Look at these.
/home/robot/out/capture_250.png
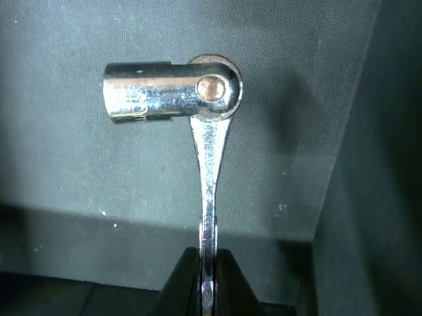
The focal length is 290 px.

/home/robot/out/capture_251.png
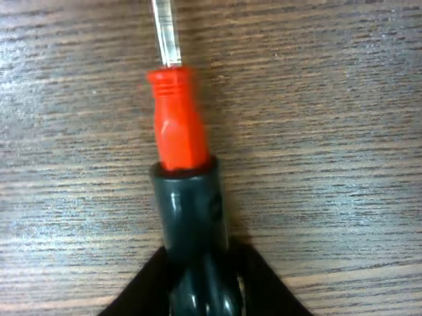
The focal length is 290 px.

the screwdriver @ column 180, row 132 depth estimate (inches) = 3
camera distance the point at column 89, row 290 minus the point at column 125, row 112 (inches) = 1
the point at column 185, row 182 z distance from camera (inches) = 3
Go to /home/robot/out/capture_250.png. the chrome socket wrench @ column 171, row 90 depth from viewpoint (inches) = 3
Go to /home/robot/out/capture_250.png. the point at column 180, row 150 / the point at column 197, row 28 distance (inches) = 2
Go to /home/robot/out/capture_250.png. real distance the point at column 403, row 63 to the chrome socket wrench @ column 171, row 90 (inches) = 3
